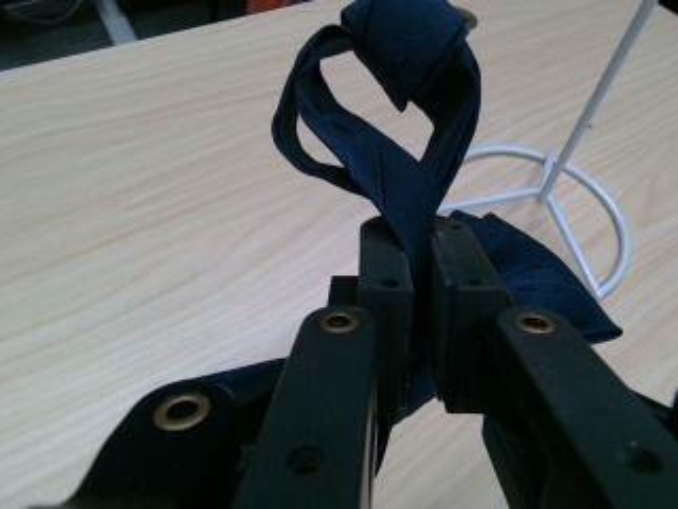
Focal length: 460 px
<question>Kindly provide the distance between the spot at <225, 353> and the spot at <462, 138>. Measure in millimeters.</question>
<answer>approx. 183 millimeters</answer>
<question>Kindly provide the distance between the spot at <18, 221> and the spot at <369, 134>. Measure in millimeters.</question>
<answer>approx. 269 millimeters</answer>
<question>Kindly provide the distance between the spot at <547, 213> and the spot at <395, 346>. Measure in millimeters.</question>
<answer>approx. 265 millimeters</answer>
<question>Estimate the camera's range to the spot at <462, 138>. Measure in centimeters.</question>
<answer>approx. 11.0 centimeters</answer>
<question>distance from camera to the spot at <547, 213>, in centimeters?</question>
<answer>approx. 30.8 centimeters</answer>
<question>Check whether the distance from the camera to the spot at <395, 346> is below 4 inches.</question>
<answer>yes</answer>
